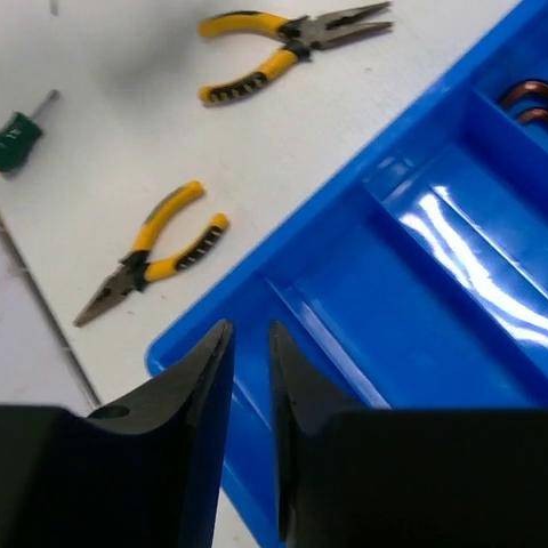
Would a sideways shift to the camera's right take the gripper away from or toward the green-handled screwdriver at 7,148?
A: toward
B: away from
B
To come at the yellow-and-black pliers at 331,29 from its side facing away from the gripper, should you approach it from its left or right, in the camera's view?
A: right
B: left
A
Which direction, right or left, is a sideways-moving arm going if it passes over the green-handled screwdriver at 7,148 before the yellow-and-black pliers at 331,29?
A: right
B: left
A
